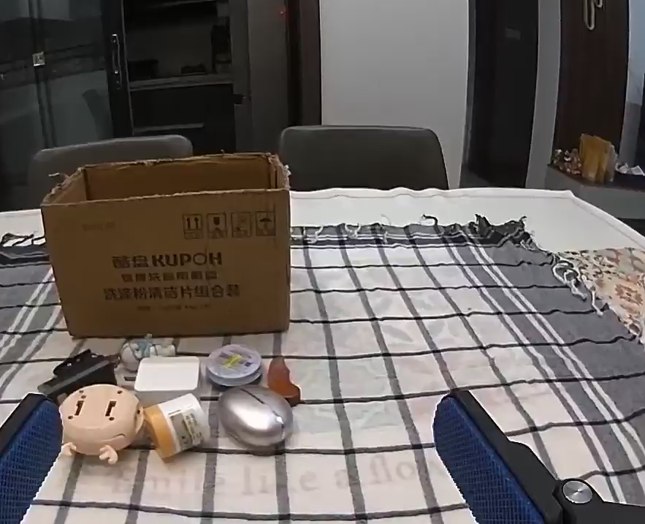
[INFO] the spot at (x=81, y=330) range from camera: 1.4 ft
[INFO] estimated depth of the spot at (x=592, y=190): 7.8 ft
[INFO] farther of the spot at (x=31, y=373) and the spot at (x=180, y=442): the spot at (x=31, y=373)
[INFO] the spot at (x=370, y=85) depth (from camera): 5.2 ft
